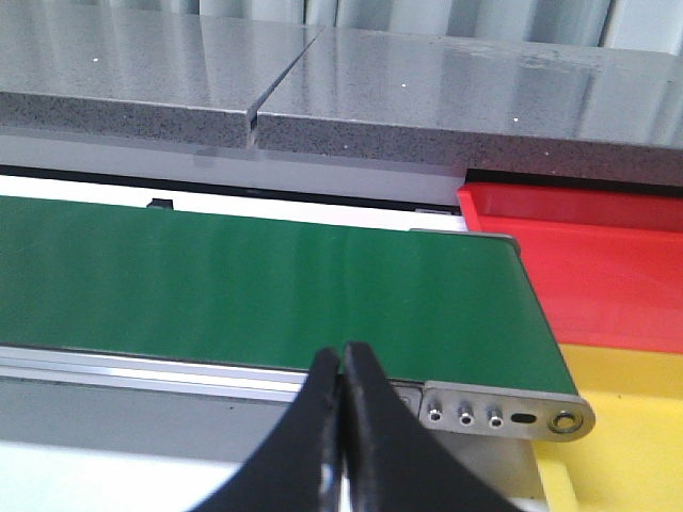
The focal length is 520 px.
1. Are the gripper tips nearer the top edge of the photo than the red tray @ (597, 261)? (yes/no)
no
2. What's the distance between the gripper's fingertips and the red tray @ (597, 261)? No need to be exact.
0.44 m
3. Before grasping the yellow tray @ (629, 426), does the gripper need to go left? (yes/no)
no
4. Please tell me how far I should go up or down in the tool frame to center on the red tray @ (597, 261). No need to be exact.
down 0.12 m
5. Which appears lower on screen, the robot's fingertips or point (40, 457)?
point (40, 457)
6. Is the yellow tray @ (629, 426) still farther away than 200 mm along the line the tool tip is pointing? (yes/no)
no
